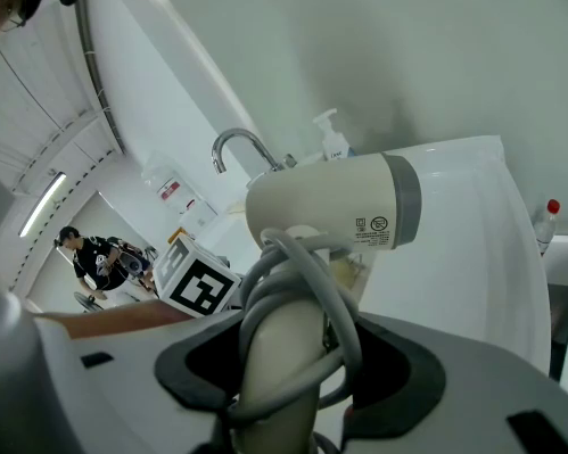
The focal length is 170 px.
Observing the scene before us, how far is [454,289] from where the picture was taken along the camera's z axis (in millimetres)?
139

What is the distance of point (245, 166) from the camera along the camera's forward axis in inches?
27.49

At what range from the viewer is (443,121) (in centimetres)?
26.7

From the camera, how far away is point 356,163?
0.357ft

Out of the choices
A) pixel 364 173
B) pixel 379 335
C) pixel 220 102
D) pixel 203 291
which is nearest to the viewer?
pixel 379 335

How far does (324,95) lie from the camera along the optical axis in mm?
416

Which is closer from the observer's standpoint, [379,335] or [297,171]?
[379,335]

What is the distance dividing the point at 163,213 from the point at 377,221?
4.232m

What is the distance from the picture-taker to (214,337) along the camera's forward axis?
2.77 inches

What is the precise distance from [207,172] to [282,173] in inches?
38.73

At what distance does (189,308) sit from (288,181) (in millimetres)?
163

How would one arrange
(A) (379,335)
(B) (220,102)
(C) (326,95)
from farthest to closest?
(B) (220,102) > (C) (326,95) > (A) (379,335)

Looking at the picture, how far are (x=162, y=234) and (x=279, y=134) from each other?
3908 mm

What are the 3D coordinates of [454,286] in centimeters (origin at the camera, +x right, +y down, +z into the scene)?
(20.0, 7.0, 14.1)

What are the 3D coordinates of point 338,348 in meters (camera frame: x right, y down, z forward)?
(0.027, 0.062, 0.073)

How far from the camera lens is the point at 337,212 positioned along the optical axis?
10.8cm

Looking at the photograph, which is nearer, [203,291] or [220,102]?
[203,291]

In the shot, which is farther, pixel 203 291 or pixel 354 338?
pixel 203 291

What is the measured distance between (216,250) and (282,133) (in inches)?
20.72

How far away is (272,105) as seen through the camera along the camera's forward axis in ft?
1.801

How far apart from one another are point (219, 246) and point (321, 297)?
0.654 m

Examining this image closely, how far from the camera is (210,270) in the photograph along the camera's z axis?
17.1cm

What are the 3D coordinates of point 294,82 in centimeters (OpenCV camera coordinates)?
(2.3, -44.4, 43.8)
